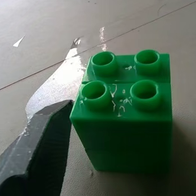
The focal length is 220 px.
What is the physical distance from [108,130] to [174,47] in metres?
0.093

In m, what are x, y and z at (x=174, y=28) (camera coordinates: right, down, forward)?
(0.057, -0.052, 0.158)

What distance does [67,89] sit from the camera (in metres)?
0.143

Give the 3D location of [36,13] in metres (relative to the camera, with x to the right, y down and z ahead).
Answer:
(-0.060, -0.084, 0.220)

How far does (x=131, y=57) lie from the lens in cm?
9.2

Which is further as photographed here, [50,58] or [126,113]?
[50,58]

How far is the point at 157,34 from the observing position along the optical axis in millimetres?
158

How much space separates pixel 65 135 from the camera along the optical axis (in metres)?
0.090

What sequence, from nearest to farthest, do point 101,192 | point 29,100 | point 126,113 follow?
point 126,113 < point 101,192 < point 29,100

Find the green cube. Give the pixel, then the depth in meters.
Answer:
[124,117], 0.073 meters

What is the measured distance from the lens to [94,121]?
7.7cm

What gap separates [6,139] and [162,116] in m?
0.094

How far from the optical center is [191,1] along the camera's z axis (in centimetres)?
17.5

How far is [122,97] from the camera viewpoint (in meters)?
0.080

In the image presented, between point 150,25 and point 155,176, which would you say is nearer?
point 155,176

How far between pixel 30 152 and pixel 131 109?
0.034 metres

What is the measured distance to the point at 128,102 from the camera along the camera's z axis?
0.078m

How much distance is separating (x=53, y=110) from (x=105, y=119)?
0.022 metres
